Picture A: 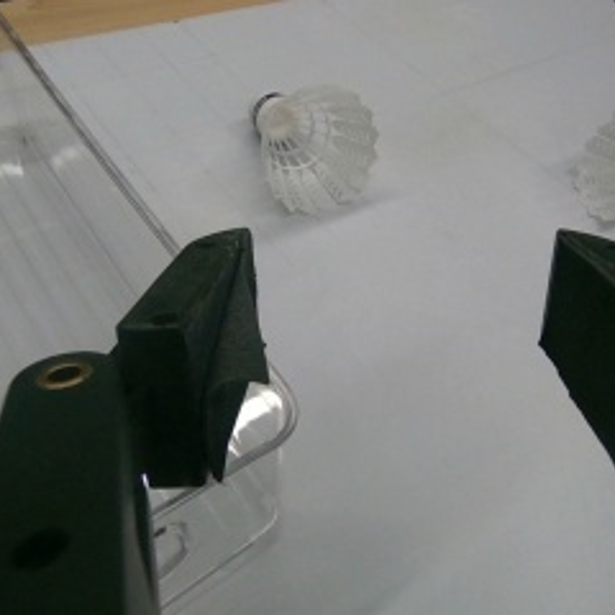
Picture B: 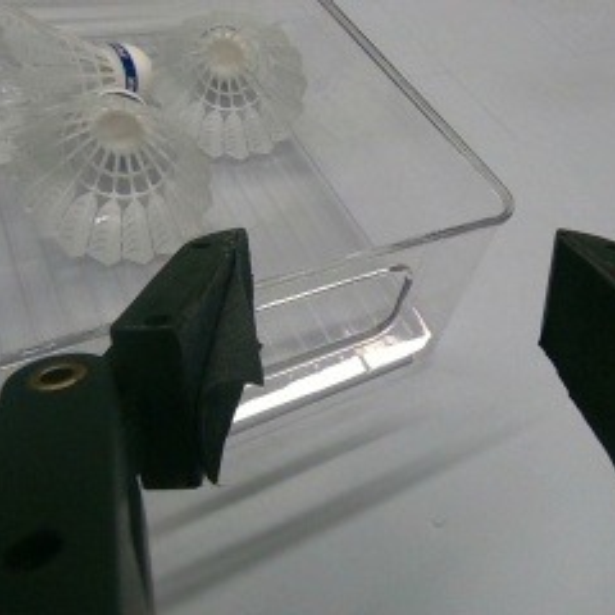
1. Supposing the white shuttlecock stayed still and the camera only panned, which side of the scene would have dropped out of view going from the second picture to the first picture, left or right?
right
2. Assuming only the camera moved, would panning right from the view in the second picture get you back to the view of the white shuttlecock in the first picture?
no
